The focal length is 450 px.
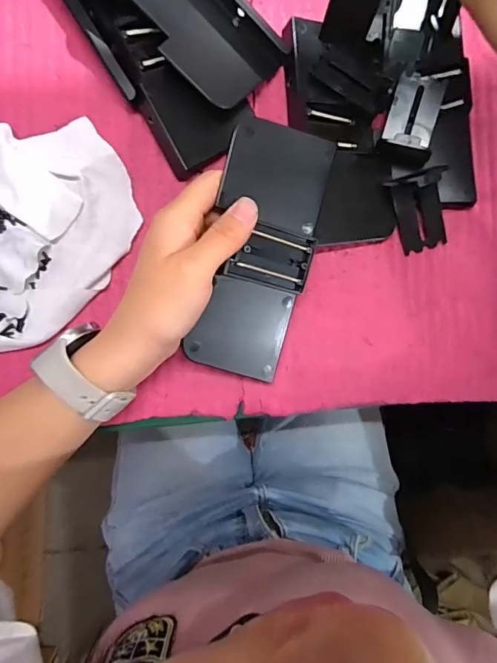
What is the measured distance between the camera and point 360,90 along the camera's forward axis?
1.072 ft

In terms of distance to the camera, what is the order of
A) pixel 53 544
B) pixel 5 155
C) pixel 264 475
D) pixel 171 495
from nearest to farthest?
pixel 5 155 → pixel 171 495 → pixel 264 475 → pixel 53 544

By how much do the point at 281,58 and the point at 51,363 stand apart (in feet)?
0.891

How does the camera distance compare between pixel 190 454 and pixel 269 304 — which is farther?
pixel 190 454

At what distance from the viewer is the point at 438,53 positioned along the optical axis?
333 mm

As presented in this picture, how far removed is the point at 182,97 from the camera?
32.1 centimetres

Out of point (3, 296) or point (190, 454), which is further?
point (190, 454)

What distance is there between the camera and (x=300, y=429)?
0.575 metres

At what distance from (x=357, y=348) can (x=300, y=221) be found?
10.6cm

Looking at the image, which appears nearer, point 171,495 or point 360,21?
point 360,21

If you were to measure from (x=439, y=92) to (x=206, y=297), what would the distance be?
0.230 meters

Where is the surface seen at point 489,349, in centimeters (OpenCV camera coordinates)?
(18.8, 1.4, 35.2)

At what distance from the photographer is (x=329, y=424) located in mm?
567

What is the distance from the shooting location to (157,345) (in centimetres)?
25.8

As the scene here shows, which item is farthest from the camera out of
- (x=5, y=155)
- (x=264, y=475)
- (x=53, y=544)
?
(x=53, y=544)

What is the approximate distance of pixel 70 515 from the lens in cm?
105.2

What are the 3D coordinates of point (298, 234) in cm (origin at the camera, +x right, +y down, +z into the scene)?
(3.3, -6.4, 29.9)

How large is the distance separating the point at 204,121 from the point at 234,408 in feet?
0.690

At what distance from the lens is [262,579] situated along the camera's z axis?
33.2 centimetres

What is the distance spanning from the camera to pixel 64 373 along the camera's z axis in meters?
0.260

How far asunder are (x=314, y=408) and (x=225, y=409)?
0.066 meters

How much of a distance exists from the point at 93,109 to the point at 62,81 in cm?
3.0

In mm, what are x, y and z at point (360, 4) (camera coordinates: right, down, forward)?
(77, -225, 310)
